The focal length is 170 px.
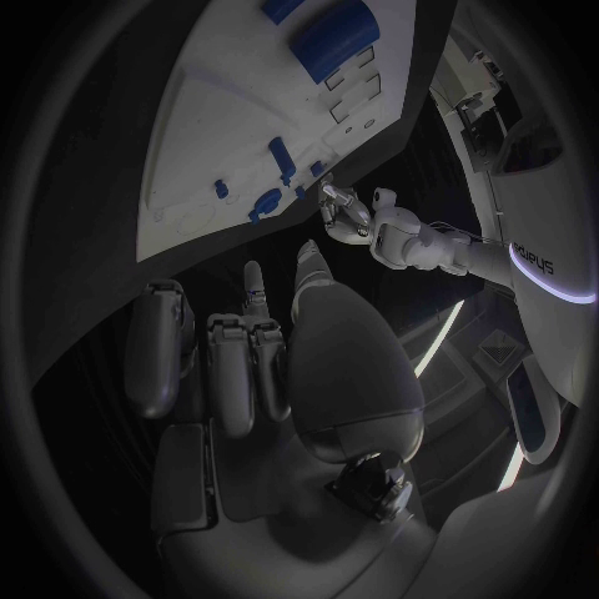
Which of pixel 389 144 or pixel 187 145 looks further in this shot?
pixel 389 144

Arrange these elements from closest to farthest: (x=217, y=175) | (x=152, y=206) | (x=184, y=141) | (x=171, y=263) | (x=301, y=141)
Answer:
(x=184, y=141) → (x=152, y=206) → (x=217, y=175) → (x=301, y=141) → (x=171, y=263)

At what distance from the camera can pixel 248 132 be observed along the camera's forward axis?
0.407 ft

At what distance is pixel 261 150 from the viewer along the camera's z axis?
15.9cm

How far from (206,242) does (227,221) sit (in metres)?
0.068

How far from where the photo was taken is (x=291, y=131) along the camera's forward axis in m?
0.157

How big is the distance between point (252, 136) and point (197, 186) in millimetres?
70

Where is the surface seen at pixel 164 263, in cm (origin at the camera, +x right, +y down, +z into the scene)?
(-24.5, -5.2, 25.5)

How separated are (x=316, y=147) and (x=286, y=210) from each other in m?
0.266

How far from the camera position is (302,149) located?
224 mm

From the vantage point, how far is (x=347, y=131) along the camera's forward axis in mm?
227

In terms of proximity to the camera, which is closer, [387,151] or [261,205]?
[261,205]

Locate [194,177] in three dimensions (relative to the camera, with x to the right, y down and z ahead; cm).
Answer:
(-9.7, -9.3, 12.8)

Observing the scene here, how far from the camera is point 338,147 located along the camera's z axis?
0.277 metres

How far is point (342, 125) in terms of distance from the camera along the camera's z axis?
0.668 ft

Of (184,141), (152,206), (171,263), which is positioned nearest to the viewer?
(184,141)

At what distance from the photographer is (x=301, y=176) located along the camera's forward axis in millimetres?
315

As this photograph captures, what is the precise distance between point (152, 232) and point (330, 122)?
10.67 inches

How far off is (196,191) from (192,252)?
19.8cm

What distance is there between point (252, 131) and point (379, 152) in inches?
21.28

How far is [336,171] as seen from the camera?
418mm

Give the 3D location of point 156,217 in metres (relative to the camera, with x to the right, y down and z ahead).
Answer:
(-0.161, -0.076, 0.147)
